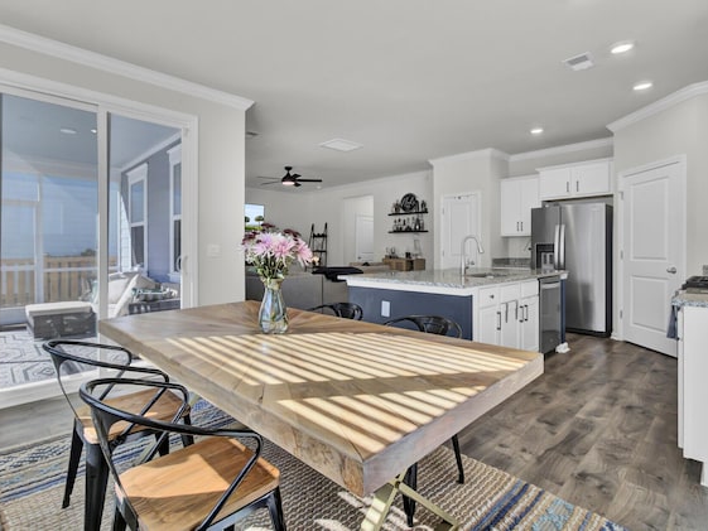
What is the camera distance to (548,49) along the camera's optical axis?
10.2 feet

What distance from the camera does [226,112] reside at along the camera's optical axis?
3.86 meters

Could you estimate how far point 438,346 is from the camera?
57.3 inches

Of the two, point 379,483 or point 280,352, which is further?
point 280,352

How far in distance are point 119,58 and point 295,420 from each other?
3.46 meters

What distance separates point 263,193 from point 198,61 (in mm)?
6154

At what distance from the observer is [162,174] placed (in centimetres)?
351

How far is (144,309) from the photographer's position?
345 cm

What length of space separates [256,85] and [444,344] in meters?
3.20

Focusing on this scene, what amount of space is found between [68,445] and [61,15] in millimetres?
2699

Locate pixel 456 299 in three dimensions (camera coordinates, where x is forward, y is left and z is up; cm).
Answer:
(304, -78, -26)

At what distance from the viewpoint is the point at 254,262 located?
64.3 inches

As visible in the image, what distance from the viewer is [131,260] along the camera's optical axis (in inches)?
131

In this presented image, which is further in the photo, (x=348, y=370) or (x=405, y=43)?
(x=405, y=43)

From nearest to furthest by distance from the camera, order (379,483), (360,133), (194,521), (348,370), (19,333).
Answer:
(379,483)
(194,521)
(348,370)
(19,333)
(360,133)

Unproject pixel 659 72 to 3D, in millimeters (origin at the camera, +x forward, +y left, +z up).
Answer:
(3548, -2700, 1709)

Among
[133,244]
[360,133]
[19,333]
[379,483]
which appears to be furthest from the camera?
[360,133]

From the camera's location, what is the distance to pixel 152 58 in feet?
10.1

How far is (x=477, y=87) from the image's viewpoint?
3804 millimetres

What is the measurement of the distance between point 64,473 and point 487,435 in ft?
7.57

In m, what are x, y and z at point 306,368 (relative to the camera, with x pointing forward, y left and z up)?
(1.18, 0.15, -0.31)

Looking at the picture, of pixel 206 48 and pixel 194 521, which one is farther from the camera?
pixel 206 48

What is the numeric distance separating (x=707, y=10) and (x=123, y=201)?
4.46 metres
